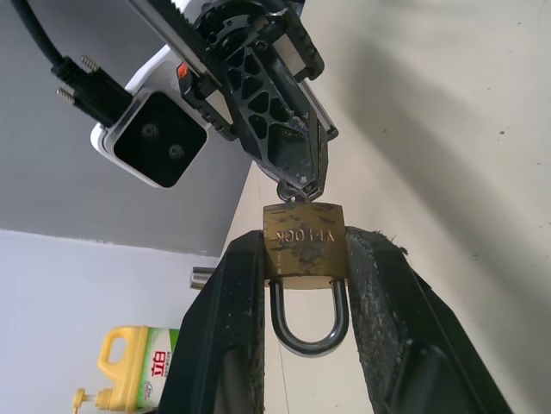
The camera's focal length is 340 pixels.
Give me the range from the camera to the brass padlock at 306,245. 9.2 cm
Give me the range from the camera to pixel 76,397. 45.0 cm
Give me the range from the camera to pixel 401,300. 6.4 cm
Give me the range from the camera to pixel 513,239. 13.1 cm
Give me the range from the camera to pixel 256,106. 12.1 cm
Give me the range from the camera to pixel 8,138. 51.3 cm
